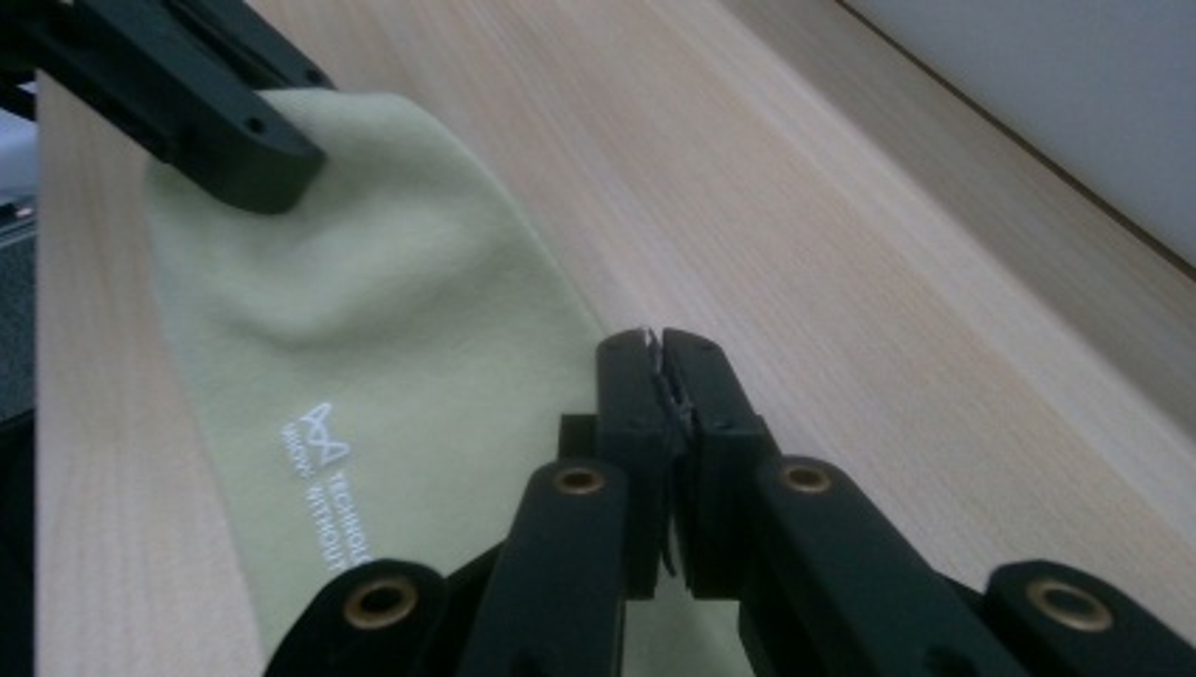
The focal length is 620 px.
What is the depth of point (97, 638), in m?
0.11
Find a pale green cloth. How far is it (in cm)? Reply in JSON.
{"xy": [385, 331], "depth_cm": 11.4}
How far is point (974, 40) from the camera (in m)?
0.15
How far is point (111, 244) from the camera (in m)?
0.16
